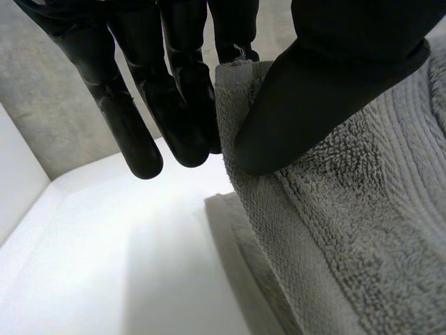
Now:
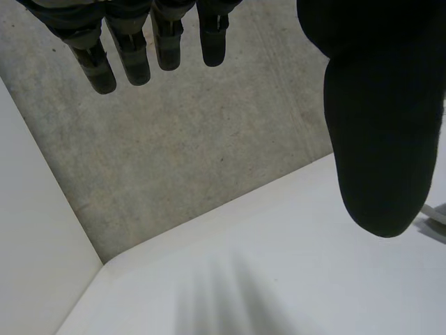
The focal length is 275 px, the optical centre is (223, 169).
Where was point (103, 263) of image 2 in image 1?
[51, 179]
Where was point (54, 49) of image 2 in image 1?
out of view
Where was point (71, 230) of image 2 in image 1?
[10, 140]
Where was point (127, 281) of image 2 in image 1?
[82, 197]
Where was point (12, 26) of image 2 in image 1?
out of view
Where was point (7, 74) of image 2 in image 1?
out of view
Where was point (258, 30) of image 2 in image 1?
out of view
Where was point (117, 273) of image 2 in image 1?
[69, 189]
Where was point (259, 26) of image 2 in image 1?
out of view
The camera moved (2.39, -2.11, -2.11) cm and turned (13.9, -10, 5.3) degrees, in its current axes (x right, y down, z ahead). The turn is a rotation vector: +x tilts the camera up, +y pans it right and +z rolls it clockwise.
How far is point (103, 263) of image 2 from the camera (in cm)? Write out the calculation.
Match in image 1: (51, 179)
Lens distortion: small
With the camera's turn undone = (51, 179) rotated by (-13.9, 10, -5.3) degrees = (111, 257)
Disparity in x = 111 - 103 = 8 px, too small to triangulate
Depth ≈ 64.2 cm
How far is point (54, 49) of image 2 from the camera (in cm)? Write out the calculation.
Match in image 1: out of view, so can't triangulate
Depth ≈ 58.5 cm
